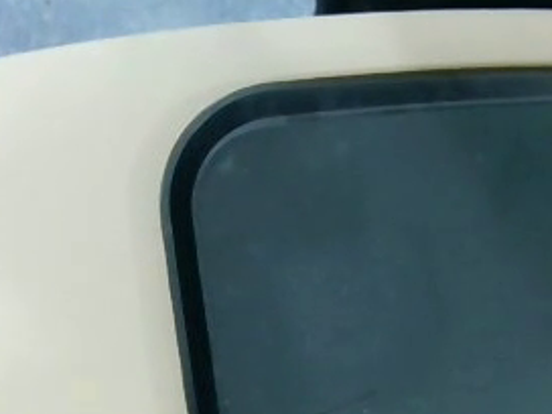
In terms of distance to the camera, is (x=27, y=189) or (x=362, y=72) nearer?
(x=27, y=189)

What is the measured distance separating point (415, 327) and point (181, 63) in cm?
17.4

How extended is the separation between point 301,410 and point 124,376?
0.08 metres

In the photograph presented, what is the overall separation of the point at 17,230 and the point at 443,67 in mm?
225

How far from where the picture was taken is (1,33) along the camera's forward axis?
50.04 inches

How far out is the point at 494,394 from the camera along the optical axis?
1.119 ft

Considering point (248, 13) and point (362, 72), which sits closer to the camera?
point (362, 72)

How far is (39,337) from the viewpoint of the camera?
330 millimetres

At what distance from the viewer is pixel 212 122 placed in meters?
0.35

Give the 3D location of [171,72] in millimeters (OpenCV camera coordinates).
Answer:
(-52, -69, 364)

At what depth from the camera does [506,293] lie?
13.89 inches

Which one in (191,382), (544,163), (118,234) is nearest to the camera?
(191,382)

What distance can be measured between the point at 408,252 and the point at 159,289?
0.396 feet

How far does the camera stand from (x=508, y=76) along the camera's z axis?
1.214 feet

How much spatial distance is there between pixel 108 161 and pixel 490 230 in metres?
0.19

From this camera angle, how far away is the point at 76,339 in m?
0.33

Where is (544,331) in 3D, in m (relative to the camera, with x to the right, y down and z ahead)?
(0.136, 0.060, 0.351)

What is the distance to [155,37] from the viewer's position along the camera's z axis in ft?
1.21

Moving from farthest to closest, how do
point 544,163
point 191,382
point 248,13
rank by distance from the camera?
point 248,13 → point 544,163 → point 191,382

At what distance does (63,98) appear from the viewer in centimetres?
35.6

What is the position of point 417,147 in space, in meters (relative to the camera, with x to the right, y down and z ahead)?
(0.070, -0.031, 0.365)

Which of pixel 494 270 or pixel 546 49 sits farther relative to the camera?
pixel 546 49

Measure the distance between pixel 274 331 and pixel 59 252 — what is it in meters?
0.11
